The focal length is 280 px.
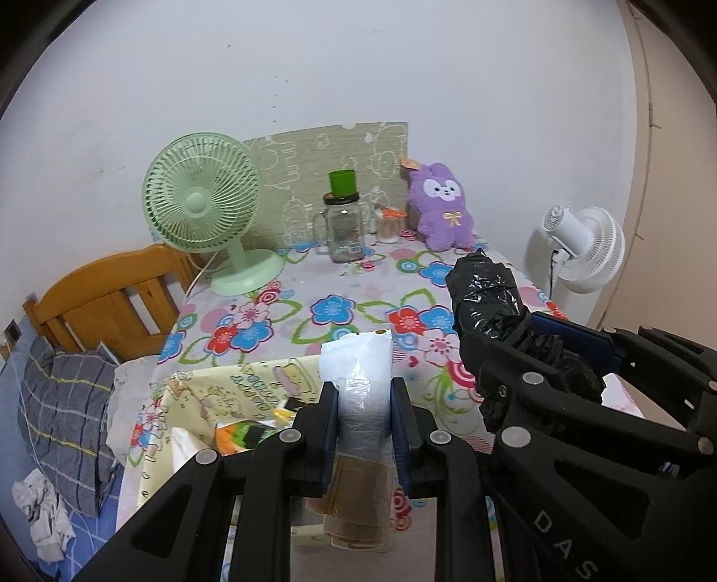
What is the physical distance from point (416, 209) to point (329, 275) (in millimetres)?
249

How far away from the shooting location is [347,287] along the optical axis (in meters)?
0.490

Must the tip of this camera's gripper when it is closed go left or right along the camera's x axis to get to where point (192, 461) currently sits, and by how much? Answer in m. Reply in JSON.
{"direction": "left", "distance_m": 0.048}

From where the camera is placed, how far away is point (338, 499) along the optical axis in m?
0.087

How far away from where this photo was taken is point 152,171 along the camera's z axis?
0.972ft

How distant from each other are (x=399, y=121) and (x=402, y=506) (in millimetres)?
692

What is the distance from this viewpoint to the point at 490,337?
108 millimetres

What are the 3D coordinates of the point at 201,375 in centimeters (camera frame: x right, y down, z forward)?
(-15.2, 6.0, 22.7)

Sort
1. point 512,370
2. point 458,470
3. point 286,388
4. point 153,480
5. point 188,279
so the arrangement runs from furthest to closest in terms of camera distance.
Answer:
point 188,279 → point 286,388 → point 153,480 → point 512,370 → point 458,470

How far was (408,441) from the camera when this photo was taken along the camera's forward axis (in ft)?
0.243

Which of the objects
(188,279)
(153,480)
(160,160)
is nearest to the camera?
(153,480)

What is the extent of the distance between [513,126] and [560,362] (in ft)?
2.534

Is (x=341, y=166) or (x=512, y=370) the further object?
(x=341, y=166)

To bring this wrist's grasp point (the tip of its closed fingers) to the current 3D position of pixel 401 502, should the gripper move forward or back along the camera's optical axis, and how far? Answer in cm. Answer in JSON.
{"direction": "forward", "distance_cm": 8.0}

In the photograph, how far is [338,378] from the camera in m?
0.108

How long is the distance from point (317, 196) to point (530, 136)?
63.5cm

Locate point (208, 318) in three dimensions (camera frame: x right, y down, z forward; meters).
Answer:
(-0.283, 0.010, 0.455)

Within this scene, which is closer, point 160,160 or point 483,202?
point 160,160

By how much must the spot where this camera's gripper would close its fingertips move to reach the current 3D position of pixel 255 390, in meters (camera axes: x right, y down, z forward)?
(-0.100, 0.039, 0.111)

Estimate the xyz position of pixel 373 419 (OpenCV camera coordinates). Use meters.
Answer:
(0.004, 0.041, 0.100)

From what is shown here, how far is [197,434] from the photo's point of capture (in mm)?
229

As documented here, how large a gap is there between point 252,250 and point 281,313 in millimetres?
249

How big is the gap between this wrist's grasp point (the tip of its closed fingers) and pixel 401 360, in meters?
0.227

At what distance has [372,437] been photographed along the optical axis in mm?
98

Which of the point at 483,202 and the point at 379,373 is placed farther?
the point at 483,202

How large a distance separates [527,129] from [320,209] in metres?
0.635

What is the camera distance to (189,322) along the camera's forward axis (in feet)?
1.470
